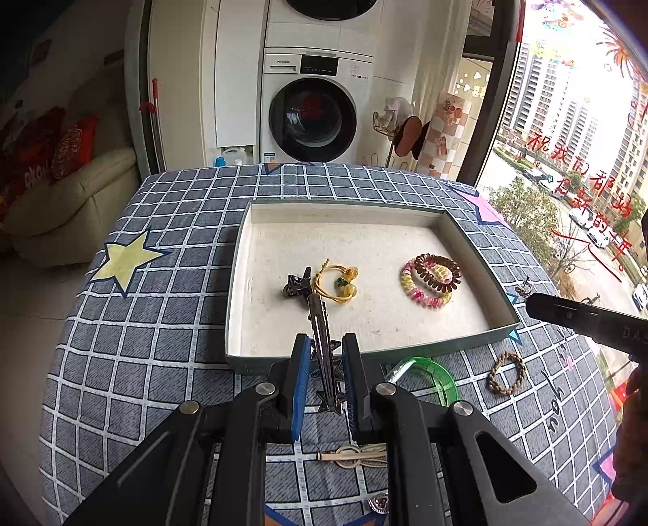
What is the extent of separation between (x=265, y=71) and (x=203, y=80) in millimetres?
365

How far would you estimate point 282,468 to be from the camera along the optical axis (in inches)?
5.42

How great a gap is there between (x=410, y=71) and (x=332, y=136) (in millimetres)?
696

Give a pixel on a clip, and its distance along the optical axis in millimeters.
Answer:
(319,323), 131 millimeters

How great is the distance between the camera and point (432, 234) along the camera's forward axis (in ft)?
1.15

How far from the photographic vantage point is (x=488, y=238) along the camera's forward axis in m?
0.37

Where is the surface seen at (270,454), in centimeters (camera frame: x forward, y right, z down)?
(14.4, -4.1, 12.8)

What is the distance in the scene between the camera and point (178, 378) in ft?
0.56

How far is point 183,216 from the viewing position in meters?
0.32

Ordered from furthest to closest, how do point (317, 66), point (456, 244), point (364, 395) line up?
point (317, 66), point (456, 244), point (364, 395)

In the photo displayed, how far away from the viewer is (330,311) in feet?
0.77

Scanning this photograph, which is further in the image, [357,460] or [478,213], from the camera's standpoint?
[478,213]

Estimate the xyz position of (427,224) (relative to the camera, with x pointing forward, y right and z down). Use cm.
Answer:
(35.8, 15.5, -8.1)

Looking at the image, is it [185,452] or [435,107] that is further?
[435,107]

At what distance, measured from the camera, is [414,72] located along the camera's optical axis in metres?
1.06

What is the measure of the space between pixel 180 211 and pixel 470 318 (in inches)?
16.65

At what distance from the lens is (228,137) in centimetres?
120.9

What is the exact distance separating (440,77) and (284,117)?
2.905 feet
